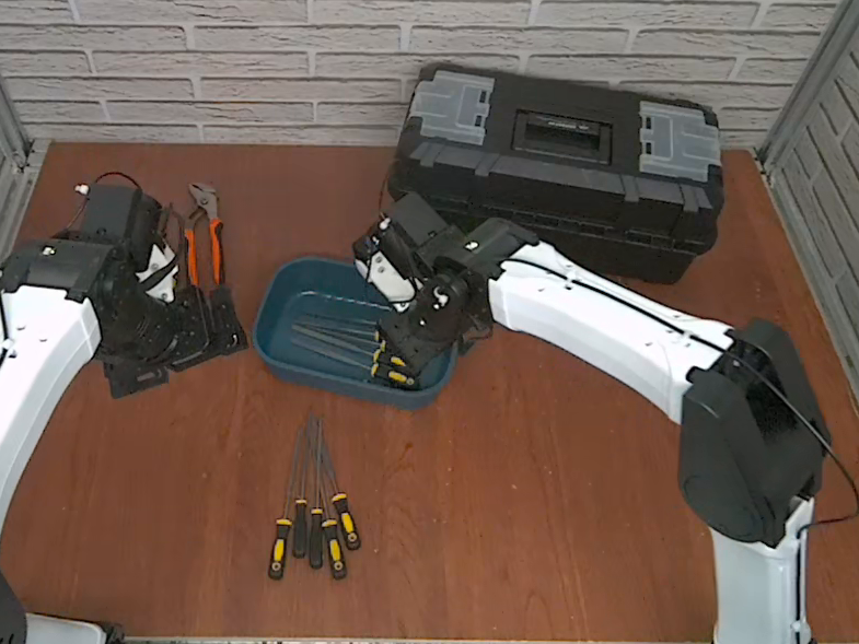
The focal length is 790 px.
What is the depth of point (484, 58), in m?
1.144
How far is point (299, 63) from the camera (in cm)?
114.9
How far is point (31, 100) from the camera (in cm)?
120.3
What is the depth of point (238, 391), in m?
0.972
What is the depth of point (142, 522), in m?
0.870
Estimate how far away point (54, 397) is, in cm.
52.7
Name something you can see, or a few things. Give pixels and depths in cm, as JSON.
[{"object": "file nine yellow black handle", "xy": [372, 350], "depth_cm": 99.7}, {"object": "file two yellow black handle", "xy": [299, 508], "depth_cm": 87.2}, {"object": "file three yellow black handle", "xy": [315, 519], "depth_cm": 86.7}, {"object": "file five yellow black handle", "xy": [348, 529], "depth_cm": 85.6}, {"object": "file four yellow black handle", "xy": [337, 557], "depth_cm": 83.7}, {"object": "file one yellow black handle", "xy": [277, 568], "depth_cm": 83.1}]
